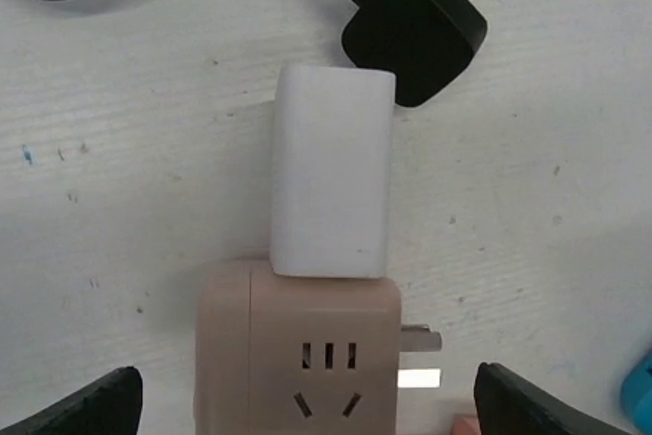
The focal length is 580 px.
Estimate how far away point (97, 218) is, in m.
0.199
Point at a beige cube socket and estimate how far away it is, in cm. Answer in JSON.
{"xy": [297, 354], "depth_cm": 15.8}
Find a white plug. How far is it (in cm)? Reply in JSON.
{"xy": [334, 112], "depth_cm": 15.4}
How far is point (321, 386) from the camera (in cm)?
16.0
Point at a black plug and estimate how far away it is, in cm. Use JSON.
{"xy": [416, 30], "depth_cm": 16.8}
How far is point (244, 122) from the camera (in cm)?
19.9
